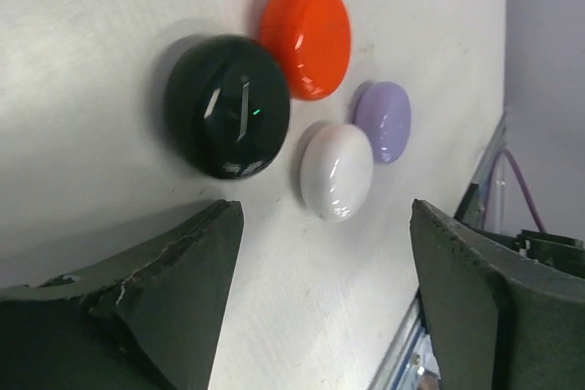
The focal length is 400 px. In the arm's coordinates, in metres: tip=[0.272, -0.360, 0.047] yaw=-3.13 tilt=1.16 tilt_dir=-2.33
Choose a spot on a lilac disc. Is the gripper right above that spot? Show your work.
Lilac disc: at (382, 115)
Spot straight below the gripper: (258, 196)
Error right in the image: about 0.080 m
Error up in the image: about 0.032 m
Image right, in the arm's axes = (cos(yaw), sin(yaw)) = (cos(-3.13), sin(-3.13)) = (-1.000, -0.012)
Image up, in the arm's axes = (-sin(yaw), cos(yaw)) = (0.012, -1.000)
Move = error right * image right + error up * image up = 0.080 * (-1.000, -0.012) + 0.032 * (0.012, -1.000) = (-0.080, -0.033) m
Goal = tip + move = (0.272, -0.360) + (-0.080, -0.033) = (0.192, -0.393) m
Distance to move = sqrt((-0.080)^2 + (-0.033)^2) = 0.087 m
Lined up (within 0.02 m)? 0.087 >= 0.02, so no
